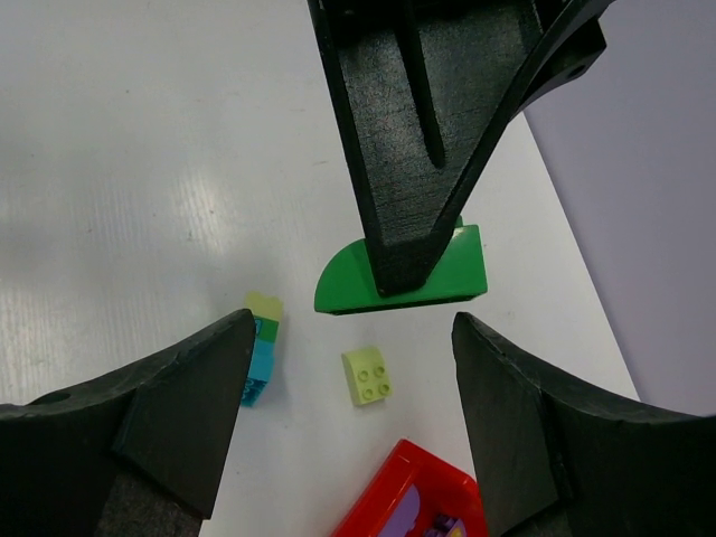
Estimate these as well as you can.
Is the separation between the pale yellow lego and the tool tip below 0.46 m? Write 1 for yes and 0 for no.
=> 1
